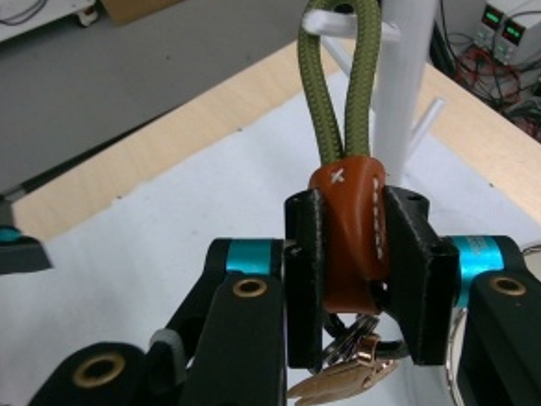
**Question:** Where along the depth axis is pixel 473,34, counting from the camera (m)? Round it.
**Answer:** approximately 1.33 m

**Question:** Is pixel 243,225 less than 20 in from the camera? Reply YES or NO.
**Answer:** YES

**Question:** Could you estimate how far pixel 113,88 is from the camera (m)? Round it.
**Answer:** approximately 1.44 m

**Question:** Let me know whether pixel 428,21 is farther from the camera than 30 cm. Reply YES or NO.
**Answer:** NO

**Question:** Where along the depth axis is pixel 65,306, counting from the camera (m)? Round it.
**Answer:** approximately 0.34 m

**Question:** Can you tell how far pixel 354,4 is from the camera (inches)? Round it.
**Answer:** approximately 4 in

